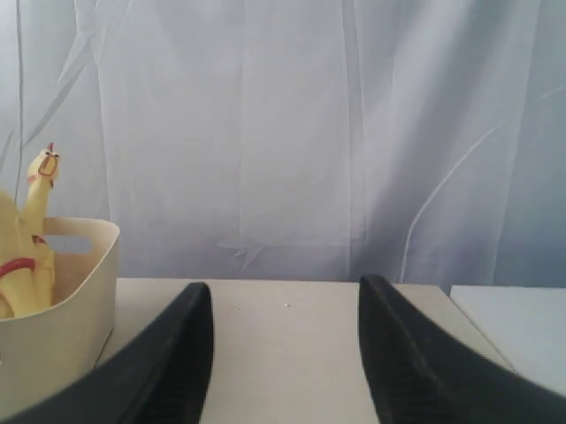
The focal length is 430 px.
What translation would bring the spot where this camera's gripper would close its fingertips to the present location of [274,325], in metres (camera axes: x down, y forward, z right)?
(0.165, 0.538, -0.013)

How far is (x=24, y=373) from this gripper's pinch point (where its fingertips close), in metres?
0.39

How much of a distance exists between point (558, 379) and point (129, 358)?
25.54 inches

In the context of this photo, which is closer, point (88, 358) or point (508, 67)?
point (88, 358)

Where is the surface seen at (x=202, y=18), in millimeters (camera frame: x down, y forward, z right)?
(-302, 752, -136)

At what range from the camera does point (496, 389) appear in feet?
0.22

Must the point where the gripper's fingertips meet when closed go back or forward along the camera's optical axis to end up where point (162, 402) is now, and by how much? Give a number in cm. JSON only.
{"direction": "back", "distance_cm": 4.4}

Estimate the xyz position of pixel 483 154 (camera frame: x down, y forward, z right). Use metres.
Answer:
(-0.078, 0.852, 0.391)

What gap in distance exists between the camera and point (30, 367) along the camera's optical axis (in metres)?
0.40

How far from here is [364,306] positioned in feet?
0.37

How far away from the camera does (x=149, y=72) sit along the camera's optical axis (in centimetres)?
77.5

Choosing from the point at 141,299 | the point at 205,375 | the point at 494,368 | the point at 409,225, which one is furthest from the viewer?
the point at 409,225

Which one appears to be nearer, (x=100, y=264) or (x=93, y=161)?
(x=100, y=264)

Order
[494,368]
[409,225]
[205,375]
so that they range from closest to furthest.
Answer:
[494,368]
[205,375]
[409,225]

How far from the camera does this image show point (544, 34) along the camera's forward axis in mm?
791

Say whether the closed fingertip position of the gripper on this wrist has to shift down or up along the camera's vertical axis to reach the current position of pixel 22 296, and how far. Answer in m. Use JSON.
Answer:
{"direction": "down", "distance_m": 0.078}

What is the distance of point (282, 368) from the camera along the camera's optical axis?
56.5cm

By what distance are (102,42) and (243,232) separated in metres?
0.43

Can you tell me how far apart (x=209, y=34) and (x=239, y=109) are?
0.14 meters

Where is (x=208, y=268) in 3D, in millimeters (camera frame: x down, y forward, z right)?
(153, 887, -150)

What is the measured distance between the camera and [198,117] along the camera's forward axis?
800 millimetres

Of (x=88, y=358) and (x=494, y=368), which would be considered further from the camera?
(x=88, y=358)

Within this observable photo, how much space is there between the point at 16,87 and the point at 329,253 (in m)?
0.66

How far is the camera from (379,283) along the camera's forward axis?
0.364 feet

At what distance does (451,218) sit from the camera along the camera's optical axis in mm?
896

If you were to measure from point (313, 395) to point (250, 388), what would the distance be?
7.5 cm

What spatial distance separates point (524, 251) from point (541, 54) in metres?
0.40
